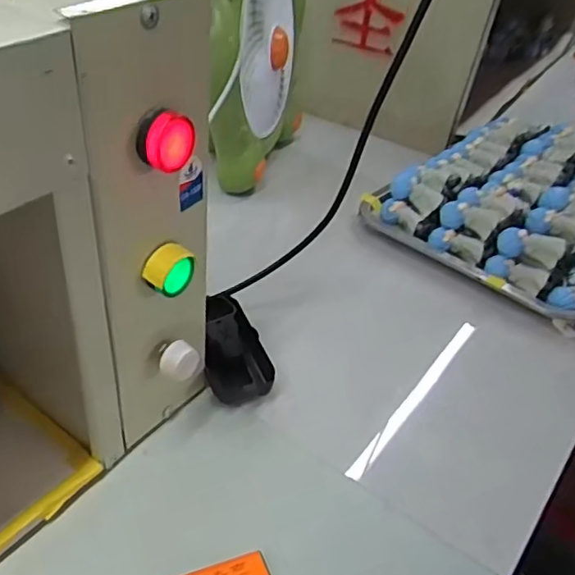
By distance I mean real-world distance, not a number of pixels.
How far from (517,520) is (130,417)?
338 mm

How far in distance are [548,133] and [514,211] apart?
180 millimetres

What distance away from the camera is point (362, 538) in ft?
1.224

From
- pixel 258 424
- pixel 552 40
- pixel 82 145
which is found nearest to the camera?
pixel 82 145

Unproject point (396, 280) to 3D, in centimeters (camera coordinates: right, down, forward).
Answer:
(10.2, -0.3, 57.4)

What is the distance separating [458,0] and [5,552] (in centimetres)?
69.1

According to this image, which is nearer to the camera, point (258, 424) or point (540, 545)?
point (258, 424)

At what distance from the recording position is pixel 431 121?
747 millimetres

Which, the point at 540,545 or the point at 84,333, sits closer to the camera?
the point at 84,333

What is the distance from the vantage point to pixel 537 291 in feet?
1.818

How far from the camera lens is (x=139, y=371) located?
0.362 metres

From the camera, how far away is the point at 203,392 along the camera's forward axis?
0.436 meters

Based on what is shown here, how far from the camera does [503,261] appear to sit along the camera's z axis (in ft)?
1.876

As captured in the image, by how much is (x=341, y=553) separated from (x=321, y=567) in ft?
0.060

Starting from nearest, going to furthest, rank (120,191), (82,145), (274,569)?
(82,145) < (120,191) < (274,569)

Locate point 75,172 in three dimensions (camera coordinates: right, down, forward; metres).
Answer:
(-0.096, -0.051, 0.257)

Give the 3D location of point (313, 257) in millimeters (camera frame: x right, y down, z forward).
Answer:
(24, -29, 619)

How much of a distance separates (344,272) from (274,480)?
0.261 m

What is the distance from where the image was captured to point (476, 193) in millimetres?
626

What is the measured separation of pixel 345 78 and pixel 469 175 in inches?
10.08

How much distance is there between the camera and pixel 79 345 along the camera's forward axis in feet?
1.014

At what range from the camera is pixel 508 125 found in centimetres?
74.2

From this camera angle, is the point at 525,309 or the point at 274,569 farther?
the point at 525,309
